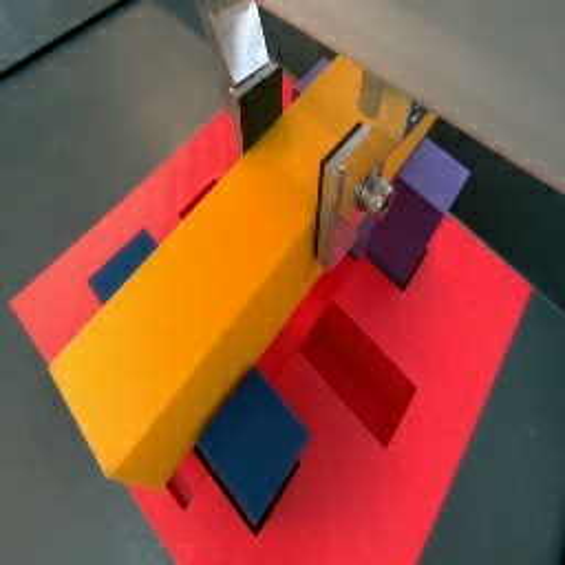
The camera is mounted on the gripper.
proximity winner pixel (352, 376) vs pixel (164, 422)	Pixel (164, 422).
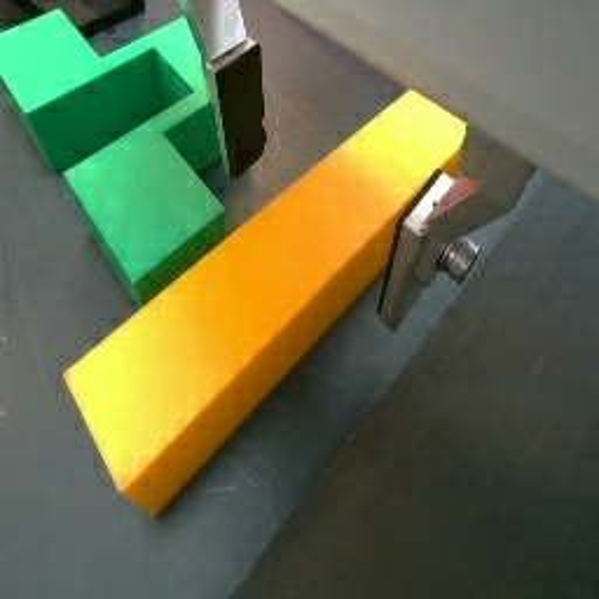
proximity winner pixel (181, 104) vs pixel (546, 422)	Pixel (546, 422).
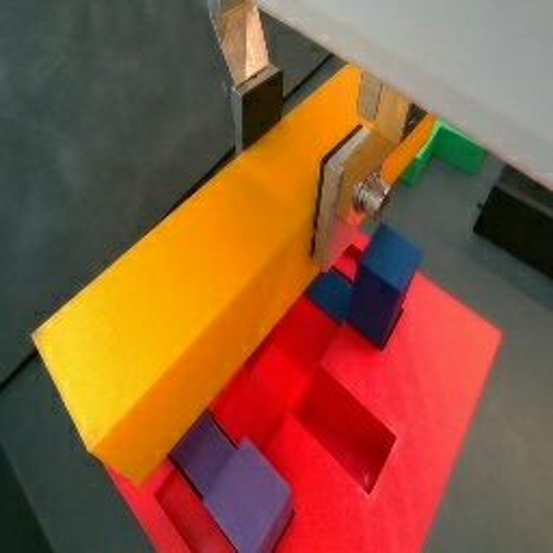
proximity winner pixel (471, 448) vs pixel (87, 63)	Pixel (471, 448).
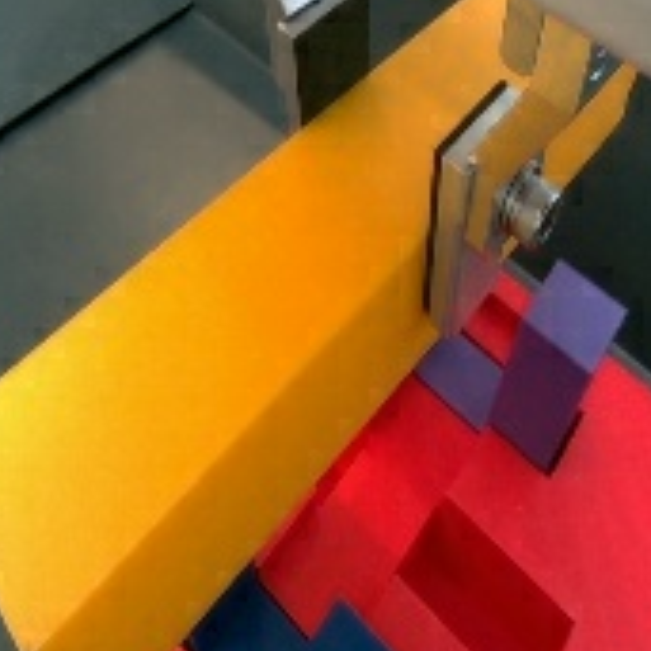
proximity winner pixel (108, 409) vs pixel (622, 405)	Pixel (108, 409).
